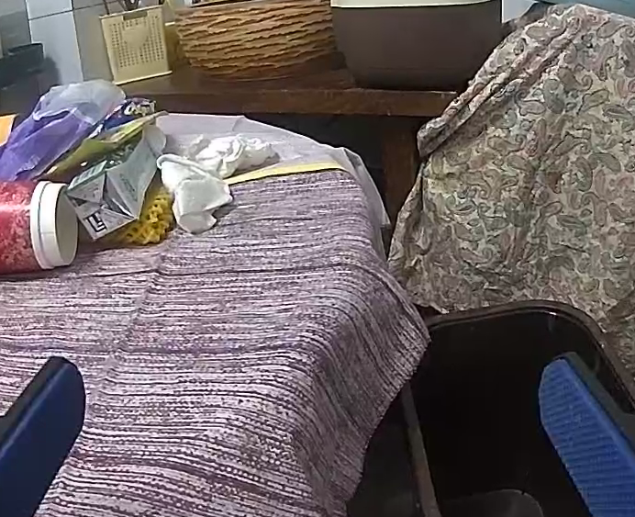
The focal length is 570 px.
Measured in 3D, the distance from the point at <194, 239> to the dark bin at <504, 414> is 16 inches.
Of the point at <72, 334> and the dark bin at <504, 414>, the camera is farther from the dark bin at <504, 414>.
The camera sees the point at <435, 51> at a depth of 29 inches.
